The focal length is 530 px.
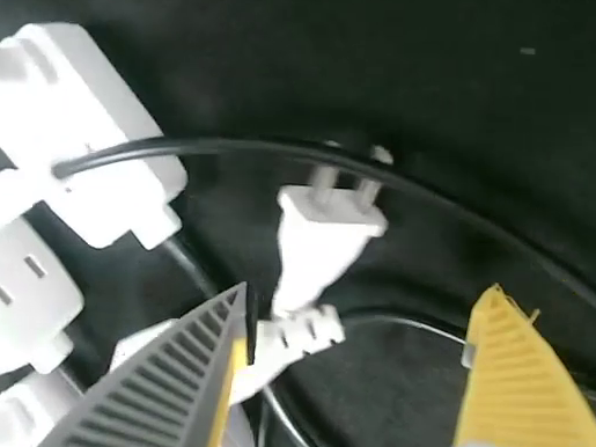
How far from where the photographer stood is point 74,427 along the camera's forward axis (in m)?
0.08

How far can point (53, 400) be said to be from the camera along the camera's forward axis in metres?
0.16

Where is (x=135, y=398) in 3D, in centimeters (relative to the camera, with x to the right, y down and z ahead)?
(-2.8, 3.0, 9.0)

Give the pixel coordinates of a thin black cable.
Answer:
(465,211)

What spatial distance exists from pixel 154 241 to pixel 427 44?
0.268 feet

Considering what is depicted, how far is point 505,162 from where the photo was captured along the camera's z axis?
124 mm

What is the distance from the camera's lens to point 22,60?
114 mm

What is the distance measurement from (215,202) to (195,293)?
0.093 feet

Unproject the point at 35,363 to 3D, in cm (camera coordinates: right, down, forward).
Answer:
(-7.5, 4.0, 14.9)

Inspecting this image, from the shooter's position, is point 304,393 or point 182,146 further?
point 304,393

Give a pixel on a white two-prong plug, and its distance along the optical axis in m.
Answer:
(321,236), 0.121 m

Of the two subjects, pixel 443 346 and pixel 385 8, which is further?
pixel 443 346

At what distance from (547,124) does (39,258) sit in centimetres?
13.5

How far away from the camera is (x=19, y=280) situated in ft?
0.46

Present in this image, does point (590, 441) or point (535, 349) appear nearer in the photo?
point (590, 441)

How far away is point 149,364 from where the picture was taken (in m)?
0.10

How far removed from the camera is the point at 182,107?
134mm

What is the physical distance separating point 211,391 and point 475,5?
3.83 inches

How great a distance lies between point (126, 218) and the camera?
0.13 meters
